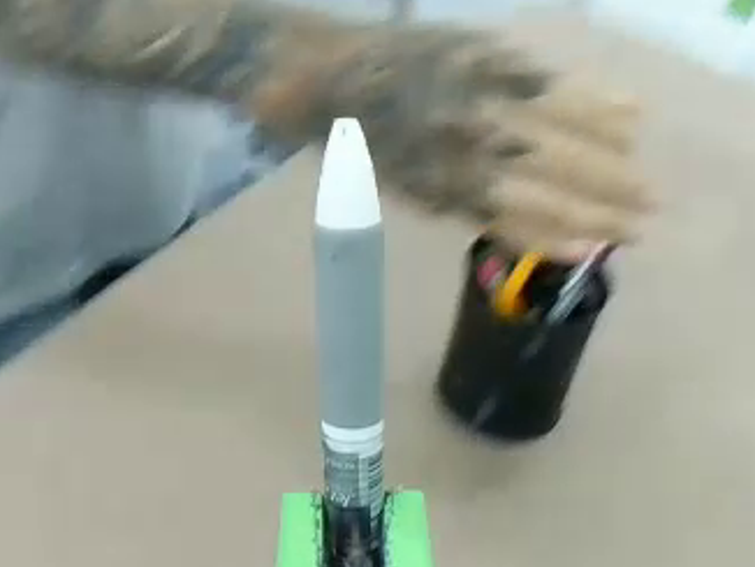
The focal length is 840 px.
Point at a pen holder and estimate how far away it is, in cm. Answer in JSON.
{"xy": [506, 371], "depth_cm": 44.6}
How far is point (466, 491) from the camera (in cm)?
45.5
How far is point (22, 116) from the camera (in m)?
0.536
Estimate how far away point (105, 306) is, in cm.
54.0
